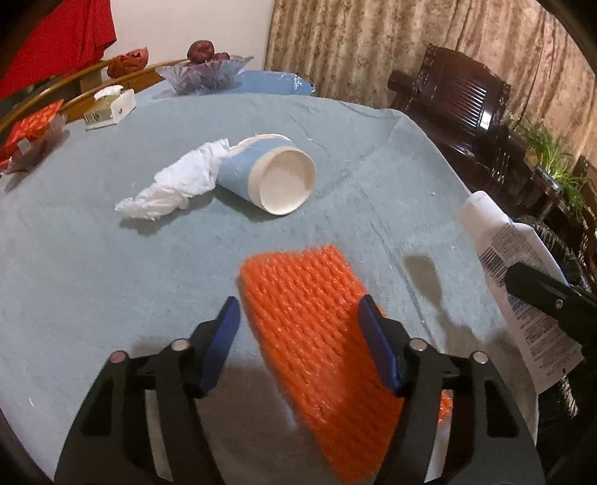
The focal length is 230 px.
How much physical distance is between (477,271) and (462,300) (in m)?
0.04

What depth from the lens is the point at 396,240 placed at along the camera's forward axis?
175 mm

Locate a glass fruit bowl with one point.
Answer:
(203, 75)

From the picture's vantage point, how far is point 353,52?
1.45m

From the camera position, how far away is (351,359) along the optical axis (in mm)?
103

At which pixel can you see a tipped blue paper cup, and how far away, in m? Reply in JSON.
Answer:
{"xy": [272, 175], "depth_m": 0.151}

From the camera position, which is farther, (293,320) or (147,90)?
(147,90)

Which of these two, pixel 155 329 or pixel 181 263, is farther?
pixel 181 263

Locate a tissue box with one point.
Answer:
[110, 106]

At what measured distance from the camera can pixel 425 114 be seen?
129.1cm

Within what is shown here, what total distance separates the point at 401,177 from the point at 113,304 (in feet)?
0.99

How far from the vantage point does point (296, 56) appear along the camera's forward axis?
1.70m

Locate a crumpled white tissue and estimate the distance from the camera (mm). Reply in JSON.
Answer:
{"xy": [175, 187], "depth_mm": 141}

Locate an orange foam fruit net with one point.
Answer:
(317,328)

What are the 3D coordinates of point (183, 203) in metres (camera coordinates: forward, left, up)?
(0.157, 0.089, 0.032)

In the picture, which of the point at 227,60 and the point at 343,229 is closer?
the point at 343,229

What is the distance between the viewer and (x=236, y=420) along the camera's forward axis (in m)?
0.08

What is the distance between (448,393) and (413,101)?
4.639ft

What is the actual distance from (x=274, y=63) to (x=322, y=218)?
2.53m

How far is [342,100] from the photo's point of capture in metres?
1.83

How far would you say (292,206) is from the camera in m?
0.18

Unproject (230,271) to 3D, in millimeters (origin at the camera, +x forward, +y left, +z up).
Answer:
(139, 44, -17)
